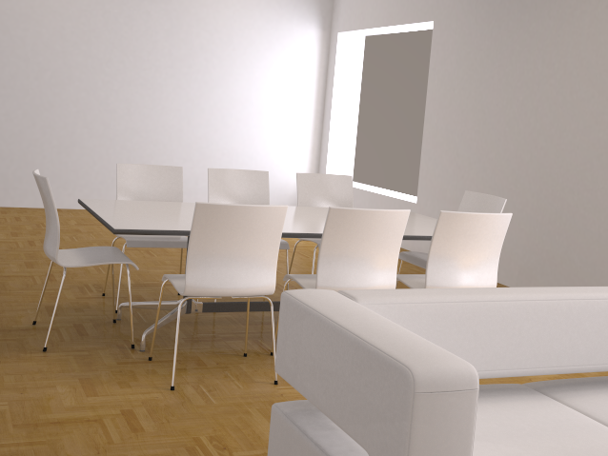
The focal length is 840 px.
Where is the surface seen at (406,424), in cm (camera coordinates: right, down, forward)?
(23, 43, 191)

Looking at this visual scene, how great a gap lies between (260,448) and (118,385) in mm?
954

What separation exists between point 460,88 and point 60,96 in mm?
4679

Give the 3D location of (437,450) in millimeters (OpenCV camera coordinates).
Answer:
(300, 497, 1935)

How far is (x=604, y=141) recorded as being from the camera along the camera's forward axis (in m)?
6.49

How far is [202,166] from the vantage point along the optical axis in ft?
34.9

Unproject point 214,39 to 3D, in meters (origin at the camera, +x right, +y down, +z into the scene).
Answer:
(-1.12, -2.36, 10.44)

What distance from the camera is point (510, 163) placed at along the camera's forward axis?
7549 mm

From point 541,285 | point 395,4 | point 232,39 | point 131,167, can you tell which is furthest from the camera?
point 232,39

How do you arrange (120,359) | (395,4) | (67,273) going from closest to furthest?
(120,359) → (67,273) → (395,4)

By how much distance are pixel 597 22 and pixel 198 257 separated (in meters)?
4.12

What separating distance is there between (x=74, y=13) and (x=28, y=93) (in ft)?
3.55

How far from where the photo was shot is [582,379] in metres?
3.08

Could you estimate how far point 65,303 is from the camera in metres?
5.64

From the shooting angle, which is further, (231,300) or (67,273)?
(67,273)

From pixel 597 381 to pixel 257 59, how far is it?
826cm

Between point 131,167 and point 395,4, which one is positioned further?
point 395,4

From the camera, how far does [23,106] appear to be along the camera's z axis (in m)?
9.69

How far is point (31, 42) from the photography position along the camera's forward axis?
378 inches

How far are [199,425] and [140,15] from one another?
7.31 m

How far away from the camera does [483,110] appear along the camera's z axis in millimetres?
7917

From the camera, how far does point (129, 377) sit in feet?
14.1

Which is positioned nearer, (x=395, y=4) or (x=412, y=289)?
(x=412, y=289)
